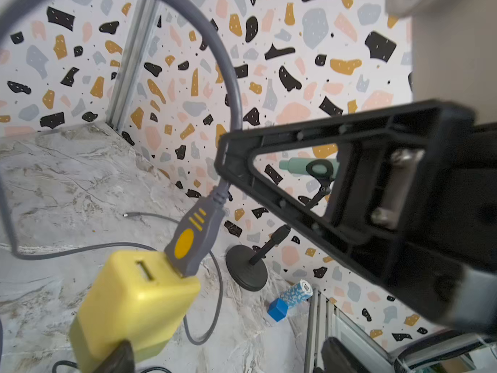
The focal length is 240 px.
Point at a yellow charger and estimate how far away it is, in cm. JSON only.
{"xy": [139, 299], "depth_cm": 8.2}
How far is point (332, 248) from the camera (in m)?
0.10
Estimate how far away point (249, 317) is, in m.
0.50
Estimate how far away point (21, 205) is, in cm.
39.2
